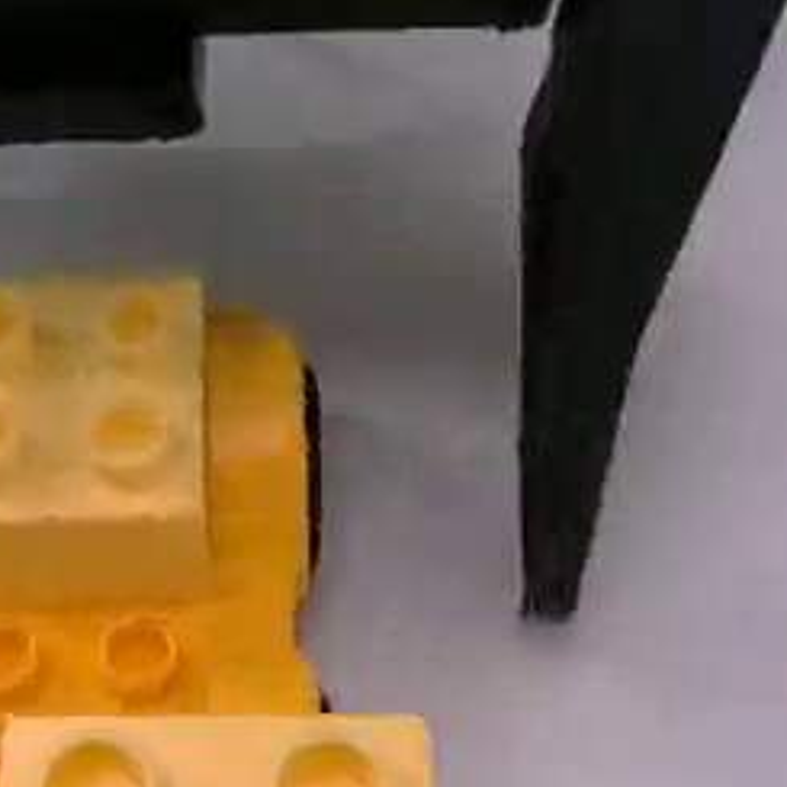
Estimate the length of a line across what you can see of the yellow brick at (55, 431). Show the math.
True size ≈ 4.1 cm
Edges: (51, 280), (61, 605)
Apparent size = √((61 − 51)² + (605 − 280)²) = 325 px
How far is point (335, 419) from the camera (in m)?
0.192
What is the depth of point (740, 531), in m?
0.177
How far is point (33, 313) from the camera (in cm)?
15.4
